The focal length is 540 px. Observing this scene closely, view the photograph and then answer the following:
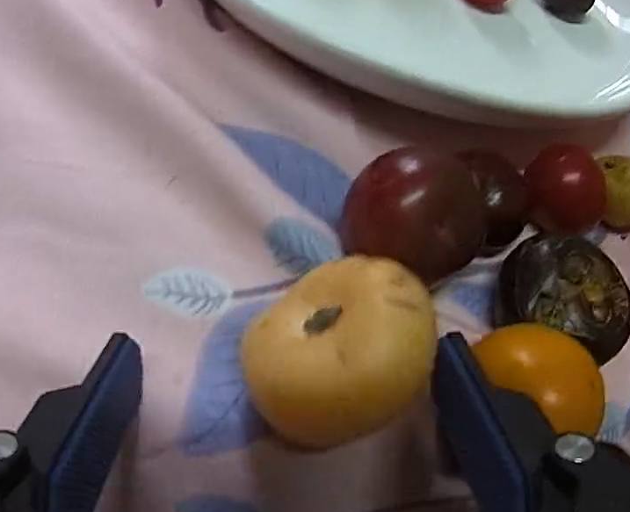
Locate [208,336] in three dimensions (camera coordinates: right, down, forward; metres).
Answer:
(-0.028, 0.021, 0.139)

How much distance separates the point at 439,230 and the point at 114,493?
0.10 metres

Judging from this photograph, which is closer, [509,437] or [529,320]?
[509,437]

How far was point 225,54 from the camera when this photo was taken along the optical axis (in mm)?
187

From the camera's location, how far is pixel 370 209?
0.446ft

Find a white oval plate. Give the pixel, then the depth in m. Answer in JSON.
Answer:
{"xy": [372, 82], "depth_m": 0.166}

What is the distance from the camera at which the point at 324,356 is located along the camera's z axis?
0.347ft

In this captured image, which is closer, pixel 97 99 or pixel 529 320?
pixel 529 320

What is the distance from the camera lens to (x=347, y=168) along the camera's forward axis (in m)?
0.18

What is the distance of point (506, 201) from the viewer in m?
0.16

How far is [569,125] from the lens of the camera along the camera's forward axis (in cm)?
17.6

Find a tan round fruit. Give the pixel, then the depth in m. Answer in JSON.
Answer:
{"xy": [336, 350], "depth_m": 0.106}

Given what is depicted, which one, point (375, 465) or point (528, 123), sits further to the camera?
point (528, 123)

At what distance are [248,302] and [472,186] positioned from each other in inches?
2.67

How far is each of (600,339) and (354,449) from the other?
0.08 meters

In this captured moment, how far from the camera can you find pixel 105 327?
134 millimetres

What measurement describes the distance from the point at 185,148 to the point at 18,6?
0.374 ft

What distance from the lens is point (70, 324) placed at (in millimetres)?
132

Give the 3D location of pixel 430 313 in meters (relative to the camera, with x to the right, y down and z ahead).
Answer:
(0.024, 0.012, 0.113)
